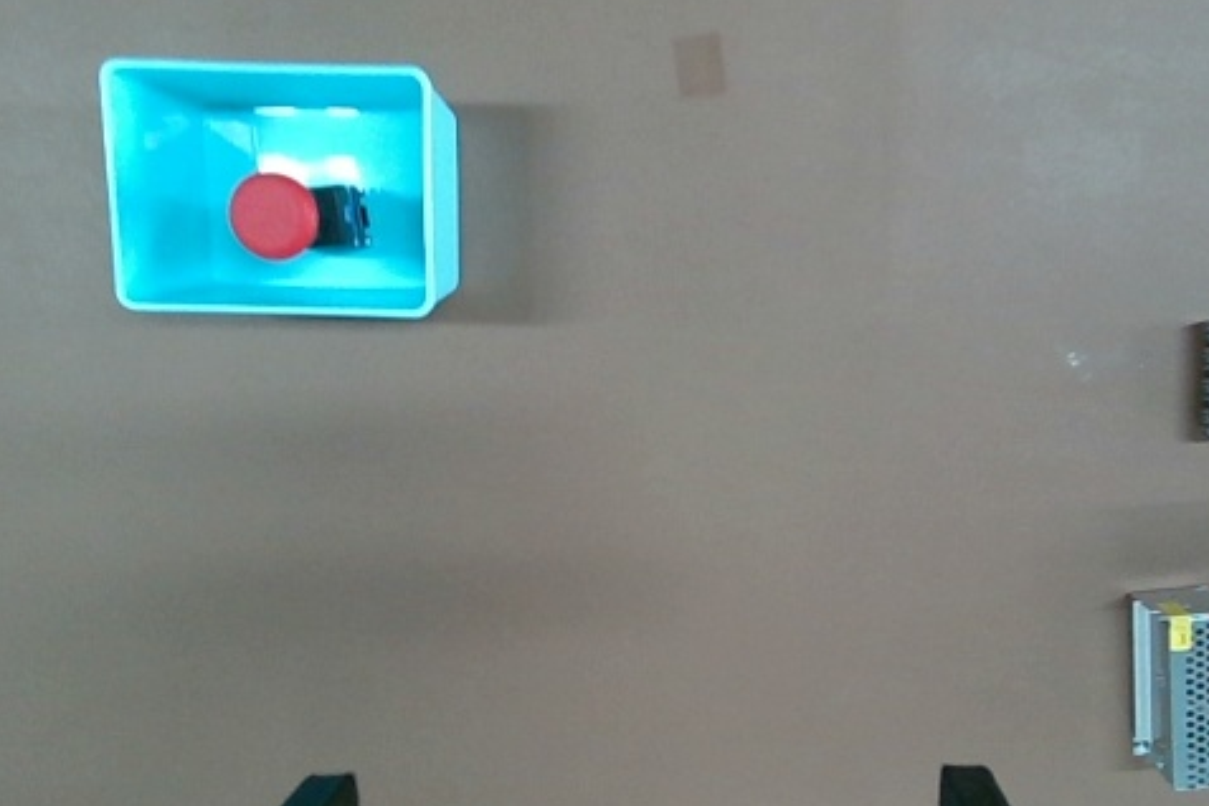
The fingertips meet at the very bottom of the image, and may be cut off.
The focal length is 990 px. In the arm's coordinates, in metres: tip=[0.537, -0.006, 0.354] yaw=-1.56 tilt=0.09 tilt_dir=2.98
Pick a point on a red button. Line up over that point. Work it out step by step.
Red button: pixel (272, 206)
Going straight down, the gripper lands at: (708, 419)
Offset right in the picture ≈ -0.185 m
Offset up in the picture ≈ 0.113 m
Picture right, in the arm's axes = (cos(yaw), sin(yaw)) = (cos(-1.56), sin(-1.56)) = (0.011, -1.000)
Picture up, in the arm's axes = (-sin(yaw), cos(yaw)) = (1.000, 0.011)
Move = offset right × picture right + offset up × picture up = -0.185 × (0.011, -1.000) + 0.113 × (1.000, 0.011) = (0.111, 0.186) m
Goal = tip + move = (0.537, -0.006) + (0.111, 0.186) = (0.648, 0.180) m
Length of the move = √(0.111² + 0.186²) = 0.217 m
Lined up to begin with (within 0.02 m)? 0.217 ≥ 0.02, so no
